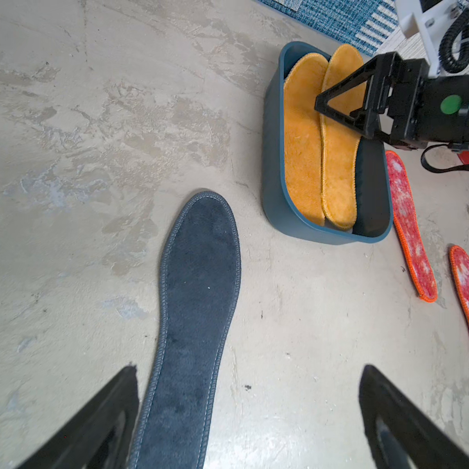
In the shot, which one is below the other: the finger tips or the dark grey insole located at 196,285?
The finger tips appear below the dark grey insole located at 196,285 in the shot.
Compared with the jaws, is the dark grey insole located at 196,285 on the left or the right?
Left!
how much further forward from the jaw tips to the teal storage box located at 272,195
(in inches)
8.3in from the fingertips.
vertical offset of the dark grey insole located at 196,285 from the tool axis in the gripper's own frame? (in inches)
You'd move 2.9in down.
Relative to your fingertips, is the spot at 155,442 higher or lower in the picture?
The spot at 155,442 is lower in the picture.
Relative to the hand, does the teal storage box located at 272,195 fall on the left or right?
Right for the teal storage box located at 272,195.
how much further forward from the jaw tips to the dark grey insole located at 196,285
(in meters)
The dark grey insole located at 196,285 is 0.143m ahead.
